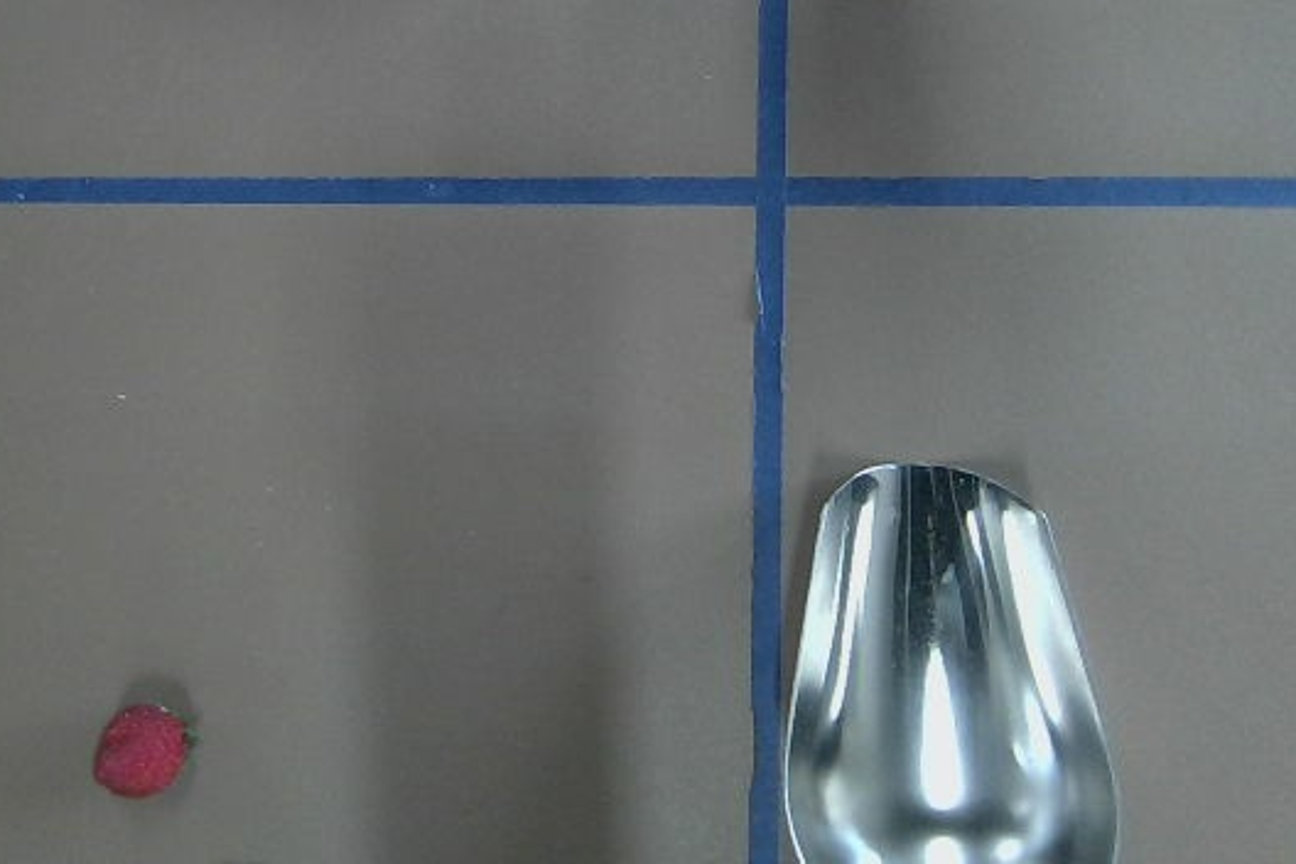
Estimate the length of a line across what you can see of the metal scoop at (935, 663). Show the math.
Actual size ≈ 8.9 cm
Opposite edges: (796, 663), (1083, 663)
Size in the image = 1083 − 796 = 287 px
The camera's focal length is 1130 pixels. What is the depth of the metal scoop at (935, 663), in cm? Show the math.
Distance from the camera = focal length × actual size / size in the image = 1130 × 8.9 / 287 = 35.0 cm
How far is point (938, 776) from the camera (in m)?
0.36
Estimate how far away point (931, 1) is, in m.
0.40
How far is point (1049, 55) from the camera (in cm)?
39.2
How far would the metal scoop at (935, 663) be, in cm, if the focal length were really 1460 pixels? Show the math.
Distance from the camera = focal length × actual size / size in the image = 1460 × 8.9 / 287 = 45.3 cm
